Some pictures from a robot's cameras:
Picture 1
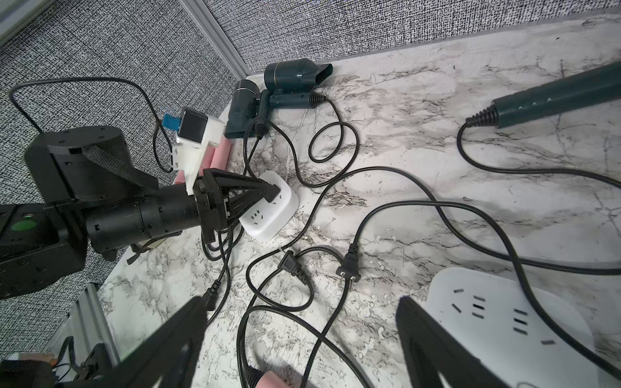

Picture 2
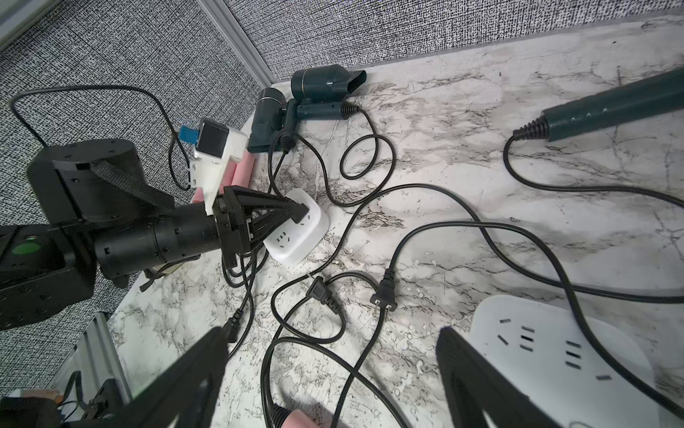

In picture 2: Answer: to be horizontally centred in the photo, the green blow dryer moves left.
